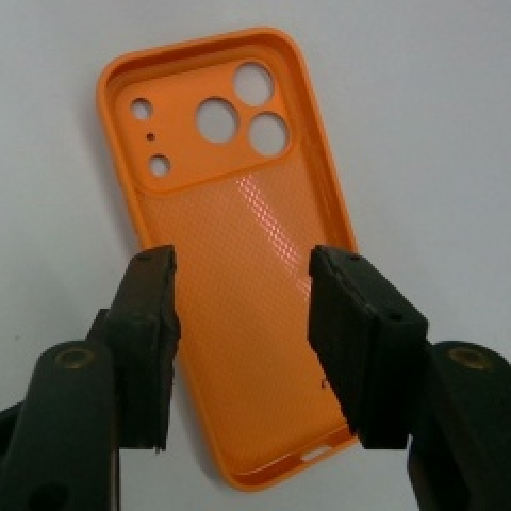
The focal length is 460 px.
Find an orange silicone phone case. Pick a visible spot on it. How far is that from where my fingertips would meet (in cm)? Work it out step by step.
Where the fingertips would meet: pixel (240, 281), depth ≈ 11.2 cm
Orange silicone phone case: pixel (243, 207), depth ≈ 16.9 cm
Ahead = object depth - fingertip depth = 16.9 - 11.2 = 5.7 cm
Right of the fingertips ≈ 0.6 cm
Down from the fingertips ≈ -2.4 cm
Total distance = √(ahead² + right² + down²) = √(5.7² + 0.6² + (-2.4)²) = 6.2 cm
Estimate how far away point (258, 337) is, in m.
0.169
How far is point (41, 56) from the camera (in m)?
0.154
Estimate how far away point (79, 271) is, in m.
0.154
